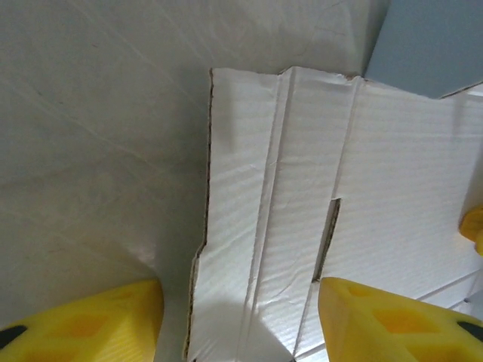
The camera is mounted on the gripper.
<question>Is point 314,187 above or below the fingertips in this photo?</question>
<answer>above</answer>
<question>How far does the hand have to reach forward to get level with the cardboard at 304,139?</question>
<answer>28 millimeters</answer>
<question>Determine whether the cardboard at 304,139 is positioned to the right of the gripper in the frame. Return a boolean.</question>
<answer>true</answer>
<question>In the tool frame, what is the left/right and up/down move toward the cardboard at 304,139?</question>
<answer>right: 22 millimeters, up: 42 millimeters</answer>
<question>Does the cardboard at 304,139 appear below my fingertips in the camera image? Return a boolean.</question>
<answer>false</answer>
